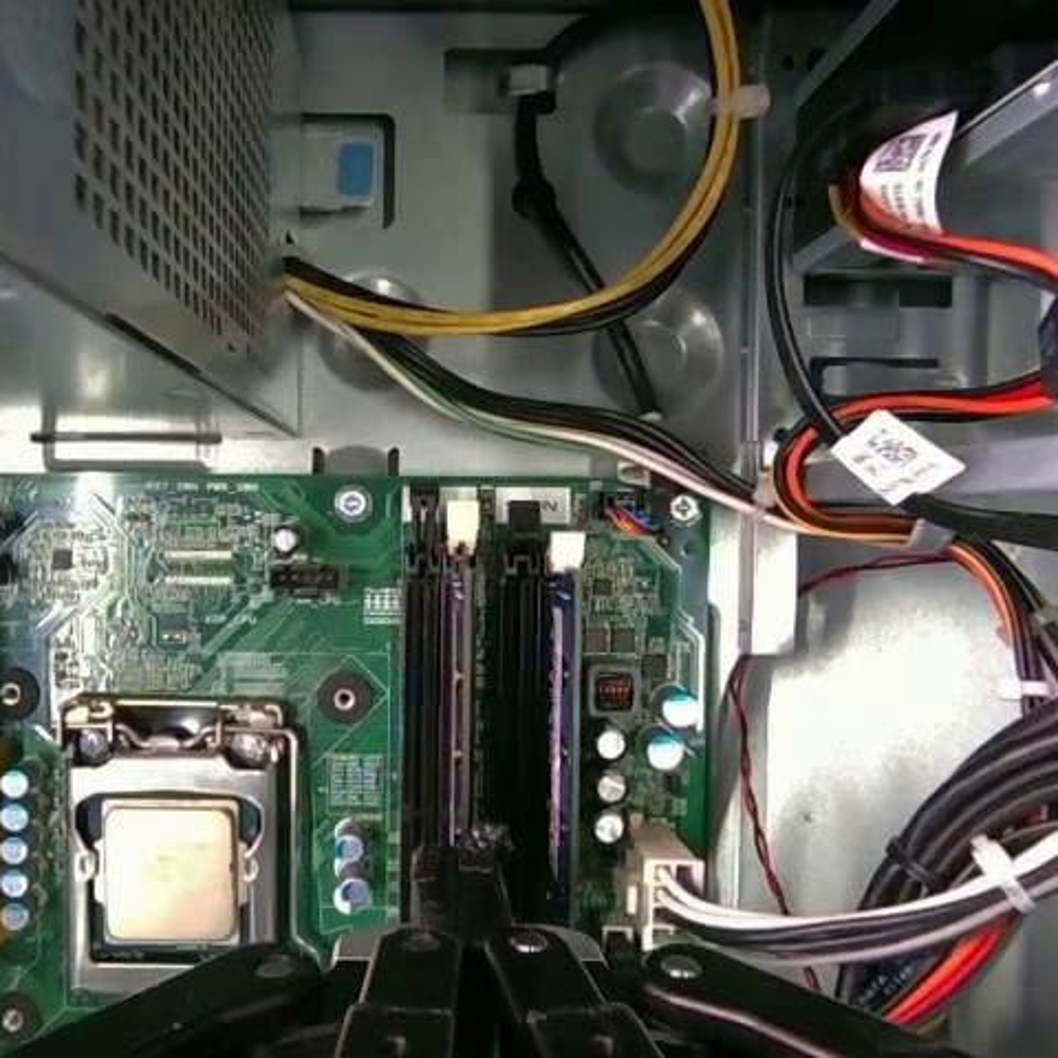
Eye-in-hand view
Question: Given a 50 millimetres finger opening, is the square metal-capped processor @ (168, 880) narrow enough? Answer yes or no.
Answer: yes

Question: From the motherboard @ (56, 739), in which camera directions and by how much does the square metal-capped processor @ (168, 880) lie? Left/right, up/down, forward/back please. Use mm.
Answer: right: 26 millimetres, then down: 30 millimetres, then back: 4 millimetres

